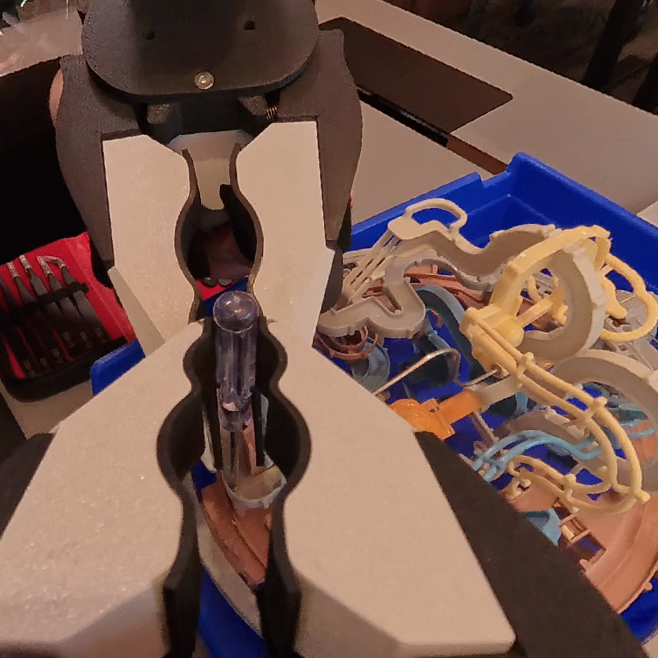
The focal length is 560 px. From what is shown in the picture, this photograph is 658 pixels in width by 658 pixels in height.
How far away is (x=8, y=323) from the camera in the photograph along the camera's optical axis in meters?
0.373

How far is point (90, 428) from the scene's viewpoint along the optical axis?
0.088m

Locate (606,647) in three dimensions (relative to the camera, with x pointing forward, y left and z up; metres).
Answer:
(0.066, -0.030, -0.036)

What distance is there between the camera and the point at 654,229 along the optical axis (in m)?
0.325

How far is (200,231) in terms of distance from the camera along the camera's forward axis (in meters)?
0.213

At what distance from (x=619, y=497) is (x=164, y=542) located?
189 mm

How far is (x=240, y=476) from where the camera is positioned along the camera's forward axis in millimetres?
179

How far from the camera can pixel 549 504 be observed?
21.7cm

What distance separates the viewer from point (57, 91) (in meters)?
0.260

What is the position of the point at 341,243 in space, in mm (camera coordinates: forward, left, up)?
(190, -2, 26)

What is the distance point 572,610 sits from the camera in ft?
0.231

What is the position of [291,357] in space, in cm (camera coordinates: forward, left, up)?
(11.5, 0.9, -0.6)

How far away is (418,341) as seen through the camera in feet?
0.842
